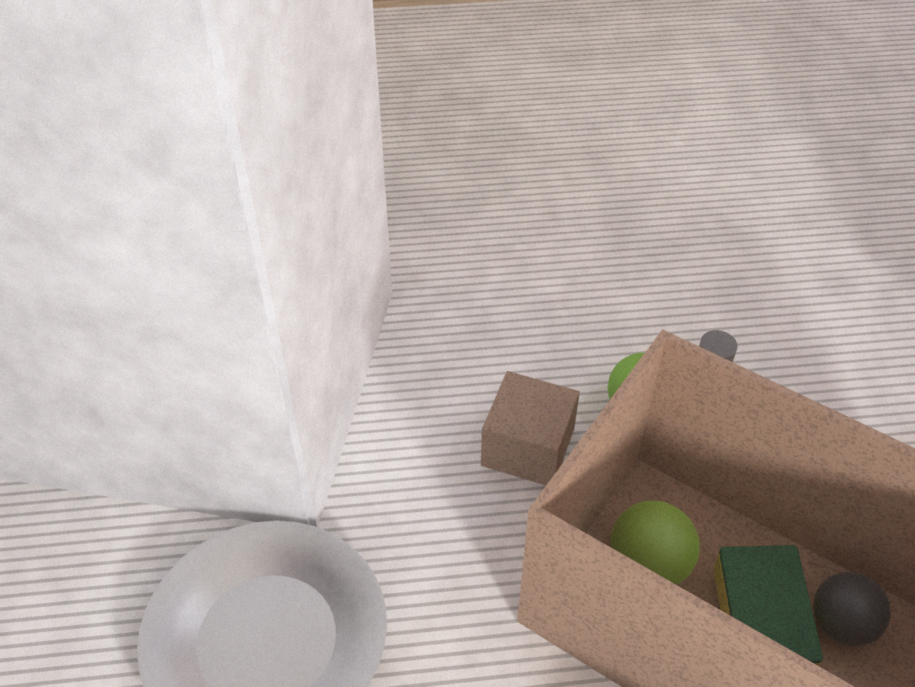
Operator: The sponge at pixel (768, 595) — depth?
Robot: 78.8 centimeters
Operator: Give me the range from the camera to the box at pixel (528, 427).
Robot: 88.1 centimeters
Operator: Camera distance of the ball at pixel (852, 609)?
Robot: 77.4 centimeters
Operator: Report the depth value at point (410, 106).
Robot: 127.6 centimeters
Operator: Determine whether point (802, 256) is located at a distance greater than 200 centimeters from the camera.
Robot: No
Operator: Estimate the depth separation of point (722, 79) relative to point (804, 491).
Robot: 49.4 centimeters
